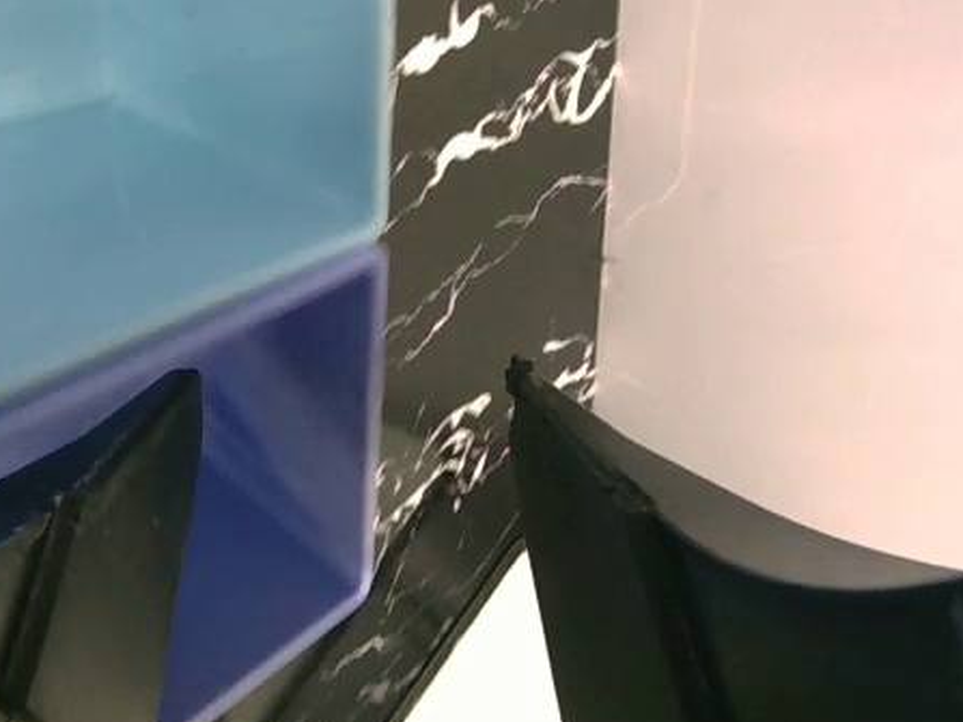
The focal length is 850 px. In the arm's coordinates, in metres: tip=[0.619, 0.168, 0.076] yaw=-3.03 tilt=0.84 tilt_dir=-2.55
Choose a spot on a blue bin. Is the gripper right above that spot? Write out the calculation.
Blue bin: at (31, 78)
Going straight down, the gripper lands at: (171, 280)
Error right in the picture ≈ -0.023 m
Error up in the picture ≈ 0.050 m
Picture right, in the arm's axes = (cos(yaw), sin(yaw)) = (cos(-3.03), sin(-3.03)) = (-0.994, -0.111)
Picture up, in the arm's axes = (-sin(yaw), cos(yaw)) = (0.111, -0.994)
Move = error right × picture right + error up × picture up = -0.023 × (-0.994, -0.111) + 0.050 × (0.111, -0.994) = (0.028, -0.047) m
New position = tip + move = (0.619, 0.168) + (0.028, -0.047) = (0.647, 0.121) m
Length of the move = √(0.028² + (-0.047)²) = 0.055 m
Lined up (within 0.02 m)? 0.055 ≥ 0.02, so no
